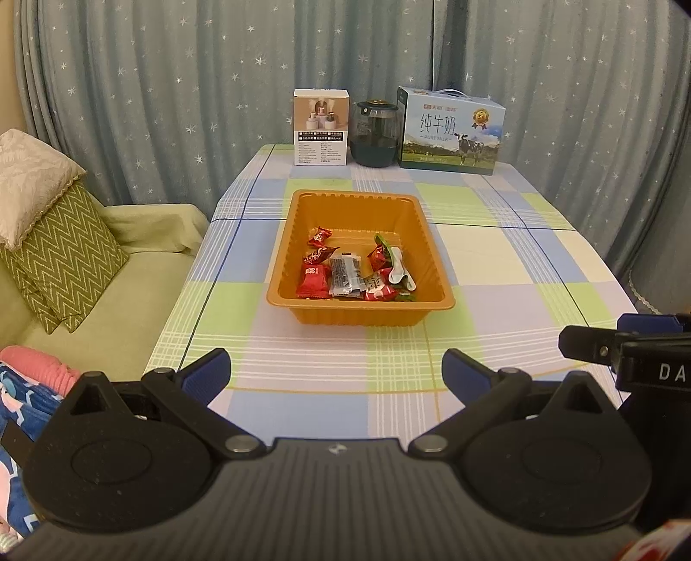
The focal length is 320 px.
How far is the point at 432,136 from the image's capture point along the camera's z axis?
2.446ft

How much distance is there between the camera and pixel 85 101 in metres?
0.793

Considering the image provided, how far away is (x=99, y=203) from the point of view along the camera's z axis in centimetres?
98.3

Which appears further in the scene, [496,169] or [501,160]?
[501,160]

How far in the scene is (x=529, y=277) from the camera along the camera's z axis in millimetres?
490

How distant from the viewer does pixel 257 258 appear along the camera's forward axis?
50.5cm

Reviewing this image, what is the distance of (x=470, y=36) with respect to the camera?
0.688 metres

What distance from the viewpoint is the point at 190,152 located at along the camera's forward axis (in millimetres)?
969

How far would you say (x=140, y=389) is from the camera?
0.081 meters

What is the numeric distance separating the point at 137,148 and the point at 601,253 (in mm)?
1990

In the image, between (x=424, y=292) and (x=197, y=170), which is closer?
(x=424, y=292)

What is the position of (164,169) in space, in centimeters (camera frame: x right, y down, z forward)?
(-65.4, -39.4, 105.1)

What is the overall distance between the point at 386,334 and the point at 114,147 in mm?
1186

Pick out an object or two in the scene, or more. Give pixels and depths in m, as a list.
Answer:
- orange tray [432, 255]: 0.422 m

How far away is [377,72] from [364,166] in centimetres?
36.1

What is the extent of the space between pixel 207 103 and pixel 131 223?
50.2 centimetres

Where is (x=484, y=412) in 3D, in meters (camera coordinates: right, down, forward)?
(0.037, 0.035, 0.069)

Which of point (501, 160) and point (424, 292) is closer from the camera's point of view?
point (424, 292)
